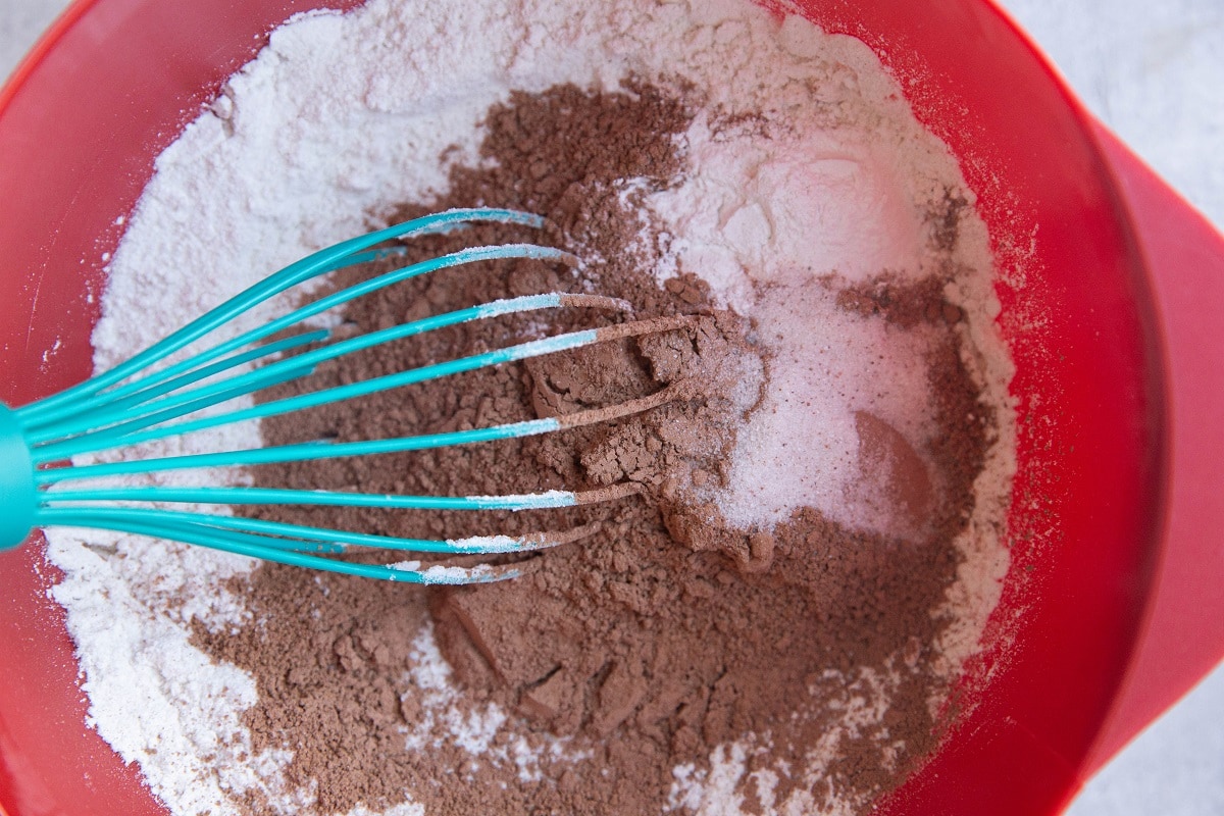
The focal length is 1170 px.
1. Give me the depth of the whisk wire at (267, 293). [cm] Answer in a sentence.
The depth is 24.3 cm.
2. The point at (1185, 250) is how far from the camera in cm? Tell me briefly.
23.3 cm, roughly.
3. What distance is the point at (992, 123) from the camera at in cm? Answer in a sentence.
The depth is 24.8 cm.
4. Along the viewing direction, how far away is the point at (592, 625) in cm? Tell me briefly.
Roughly 26.5 cm from the viewpoint.
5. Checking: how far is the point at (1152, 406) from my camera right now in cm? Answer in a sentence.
The depth is 23.9 cm.
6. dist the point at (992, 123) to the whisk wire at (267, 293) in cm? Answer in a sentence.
I get 15.7 cm.
